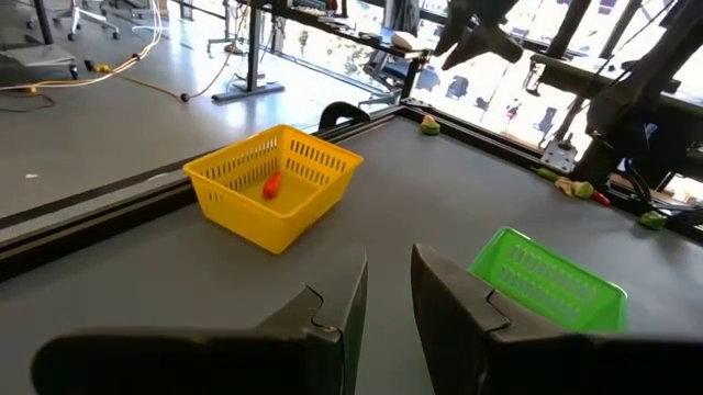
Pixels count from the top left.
After giving the photo a quarter turn to the right, is the gripper above or below the red pepper at [271, 184]?
below
To extend this photo's scene beyond the red pepper at [271, 184], continuing away from the gripper, should I add canvas on the left or right edge?
left
